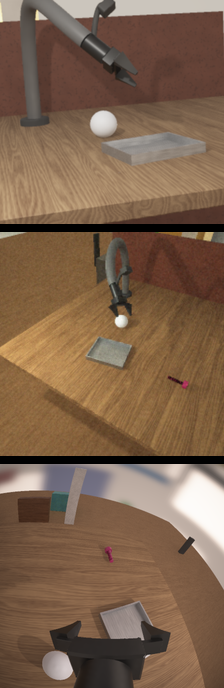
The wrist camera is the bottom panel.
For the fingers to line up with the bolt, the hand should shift 2.4cm to the left.
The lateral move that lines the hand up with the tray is 3.4cm to the right.
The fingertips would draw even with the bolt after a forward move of 32.4cm.
